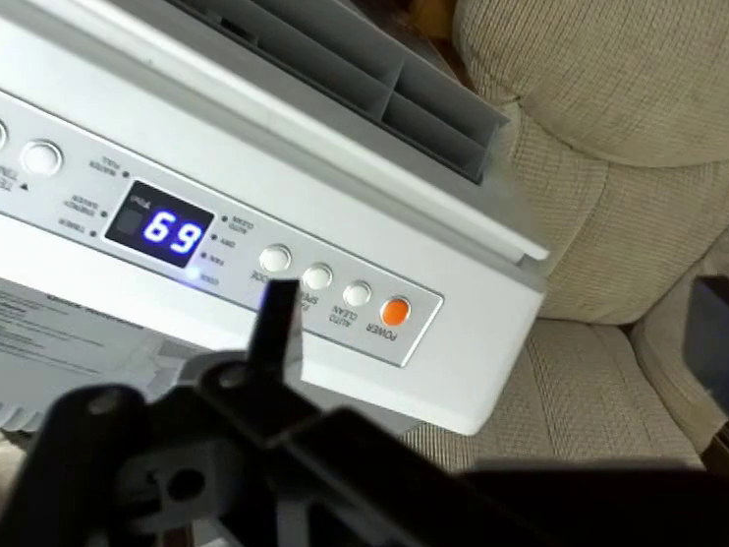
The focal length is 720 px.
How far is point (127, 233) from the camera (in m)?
0.32
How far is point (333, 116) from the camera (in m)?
0.35
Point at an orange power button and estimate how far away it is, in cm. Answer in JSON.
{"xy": [394, 311], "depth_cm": 38.7}
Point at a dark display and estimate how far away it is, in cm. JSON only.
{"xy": [158, 227], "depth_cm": 32.6}
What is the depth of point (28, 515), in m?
0.08
